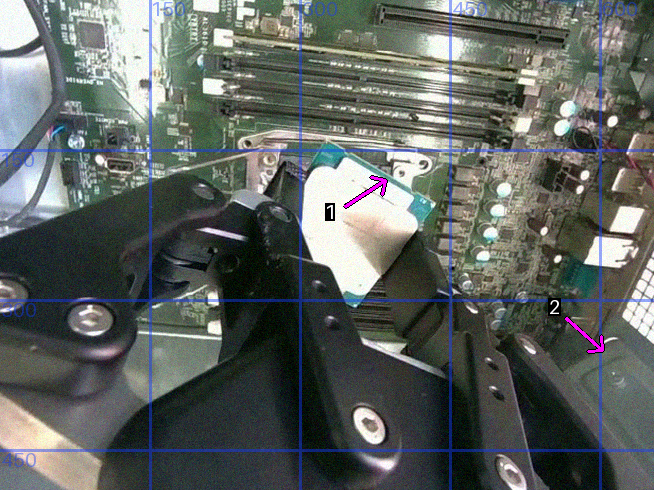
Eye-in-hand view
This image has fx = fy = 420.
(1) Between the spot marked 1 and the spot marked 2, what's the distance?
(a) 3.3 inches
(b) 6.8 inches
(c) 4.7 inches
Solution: b
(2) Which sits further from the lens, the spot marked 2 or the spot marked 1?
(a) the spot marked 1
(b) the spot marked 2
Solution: b
